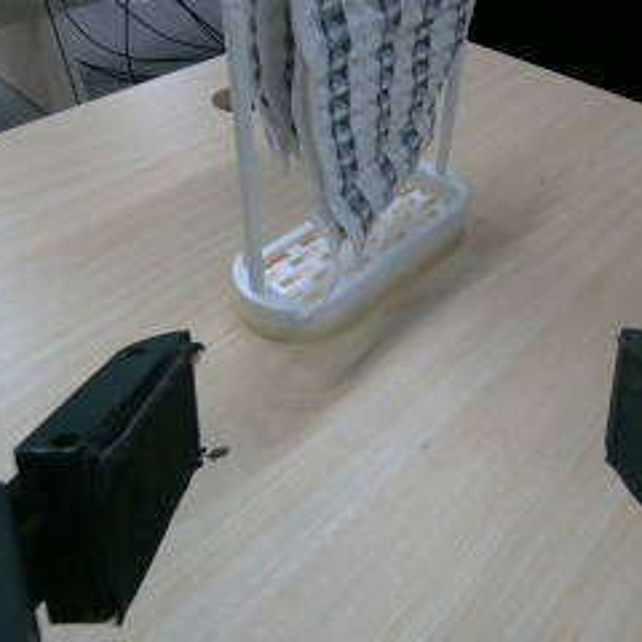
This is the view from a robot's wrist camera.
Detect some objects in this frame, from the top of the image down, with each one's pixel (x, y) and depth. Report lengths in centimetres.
- gray patterned cloth: [349, 89]; 22.6 cm
- white plastic rack: [290, 287]; 31.4 cm

